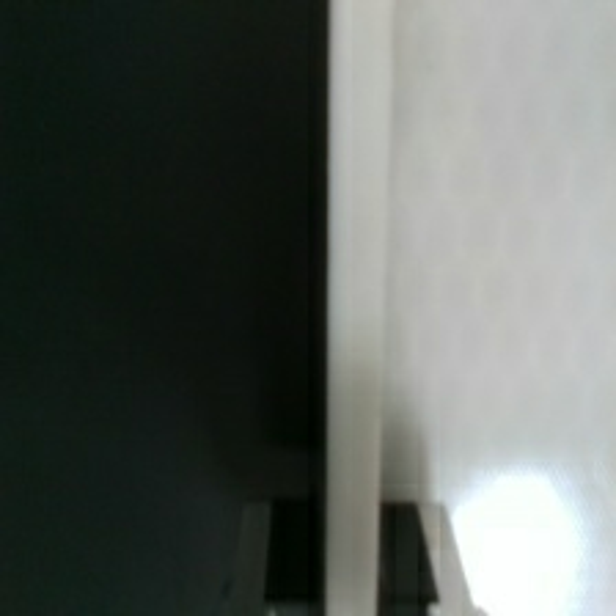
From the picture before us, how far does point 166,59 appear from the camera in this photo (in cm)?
8.0

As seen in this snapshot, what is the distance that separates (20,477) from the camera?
0.096 meters

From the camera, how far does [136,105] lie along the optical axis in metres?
0.082

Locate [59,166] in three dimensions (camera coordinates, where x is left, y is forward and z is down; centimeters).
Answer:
(4.9, 8.4, -1.5)

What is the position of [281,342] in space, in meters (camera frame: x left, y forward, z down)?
(0.006, 0.088, 0.004)

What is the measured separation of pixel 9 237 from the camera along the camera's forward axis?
86 mm

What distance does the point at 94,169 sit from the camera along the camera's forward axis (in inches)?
3.31

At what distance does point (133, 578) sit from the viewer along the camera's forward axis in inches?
3.92

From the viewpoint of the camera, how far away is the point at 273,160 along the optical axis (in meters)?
0.082

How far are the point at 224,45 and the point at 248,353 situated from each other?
3.4 cm

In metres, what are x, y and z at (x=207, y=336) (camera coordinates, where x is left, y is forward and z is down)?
(0.021, 0.088, 0.004)

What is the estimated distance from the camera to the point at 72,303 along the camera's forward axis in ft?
0.291

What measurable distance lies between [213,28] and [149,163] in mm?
19

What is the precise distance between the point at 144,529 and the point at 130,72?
5.5cm

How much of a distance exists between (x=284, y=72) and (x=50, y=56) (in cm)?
4.4

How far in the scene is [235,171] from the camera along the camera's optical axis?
0.271 ft

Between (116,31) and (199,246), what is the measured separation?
2.6 centimetres
